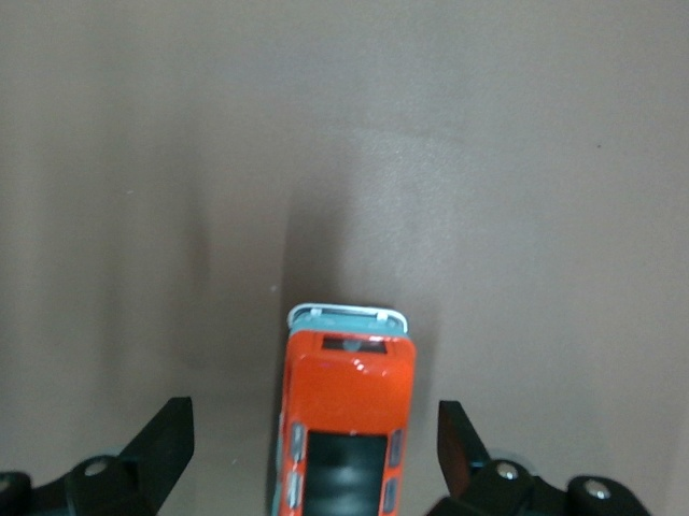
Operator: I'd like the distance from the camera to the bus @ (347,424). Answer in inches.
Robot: 5.8 inches.
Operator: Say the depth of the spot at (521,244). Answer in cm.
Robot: 19.1 centimetres.
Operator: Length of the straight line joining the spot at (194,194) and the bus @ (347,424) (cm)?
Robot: 11.2 centimetres.
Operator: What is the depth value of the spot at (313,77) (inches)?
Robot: 6.9 inches.
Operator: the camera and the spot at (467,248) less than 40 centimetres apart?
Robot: Yes.
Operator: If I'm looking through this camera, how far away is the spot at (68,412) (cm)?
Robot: 18.6 centimetres.
